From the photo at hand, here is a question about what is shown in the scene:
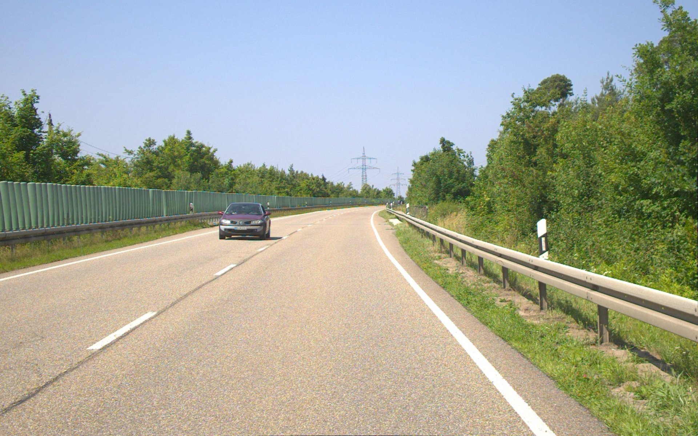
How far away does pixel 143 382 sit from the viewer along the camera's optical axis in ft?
33.7

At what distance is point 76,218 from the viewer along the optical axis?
3659 centimetres

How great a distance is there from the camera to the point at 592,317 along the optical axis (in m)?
15.3

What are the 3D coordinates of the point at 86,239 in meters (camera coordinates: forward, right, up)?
(37.57, -7.86, -0.77)

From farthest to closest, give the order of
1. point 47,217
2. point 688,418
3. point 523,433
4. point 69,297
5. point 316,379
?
point 47,217 → point 69,297 → point 316,379 → point 688,418 → point 523,433

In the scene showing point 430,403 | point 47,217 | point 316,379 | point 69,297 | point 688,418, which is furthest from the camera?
point 47,217

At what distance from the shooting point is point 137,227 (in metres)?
47.0

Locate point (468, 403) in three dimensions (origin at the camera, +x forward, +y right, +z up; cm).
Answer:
(926, 90, -141)

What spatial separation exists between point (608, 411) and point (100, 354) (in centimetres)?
530

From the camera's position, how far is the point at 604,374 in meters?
10.6

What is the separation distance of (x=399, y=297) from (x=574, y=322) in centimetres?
446

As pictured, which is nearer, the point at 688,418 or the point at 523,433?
the point at 523,433

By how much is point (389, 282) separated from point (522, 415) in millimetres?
13642

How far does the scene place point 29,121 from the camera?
52101 mm

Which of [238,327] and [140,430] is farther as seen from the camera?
[238,327]

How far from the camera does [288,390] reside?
985cm

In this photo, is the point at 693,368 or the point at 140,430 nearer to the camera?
the point at 140,430

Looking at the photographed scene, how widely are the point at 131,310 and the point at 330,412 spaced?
8103 millimetres

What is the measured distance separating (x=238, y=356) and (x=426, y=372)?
6.73 feet

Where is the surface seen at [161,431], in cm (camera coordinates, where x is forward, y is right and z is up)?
(811, -120, -141)

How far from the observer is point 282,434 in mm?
7986

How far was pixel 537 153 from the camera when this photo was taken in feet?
155

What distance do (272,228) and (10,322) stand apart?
32.9m
